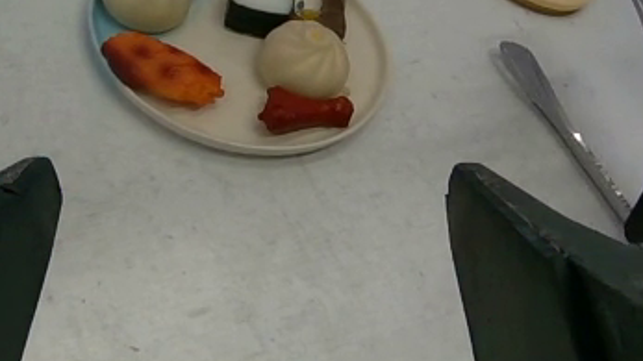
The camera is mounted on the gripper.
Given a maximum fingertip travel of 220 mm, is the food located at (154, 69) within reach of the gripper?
Nope

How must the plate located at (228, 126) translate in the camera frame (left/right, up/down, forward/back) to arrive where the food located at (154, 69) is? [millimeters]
left: 43 / up: 34 / back: 14

